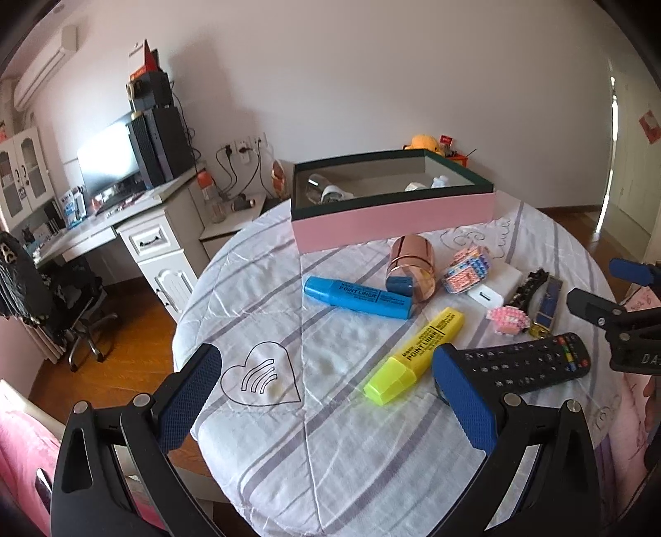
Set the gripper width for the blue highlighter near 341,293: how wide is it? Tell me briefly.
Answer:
24 millimeters, roughly.
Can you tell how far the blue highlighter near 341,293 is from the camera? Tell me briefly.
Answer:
Somewhere near 229 millimeters.
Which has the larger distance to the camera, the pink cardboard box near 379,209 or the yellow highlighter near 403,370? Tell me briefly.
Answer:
The pink cardboard box, I'd say.
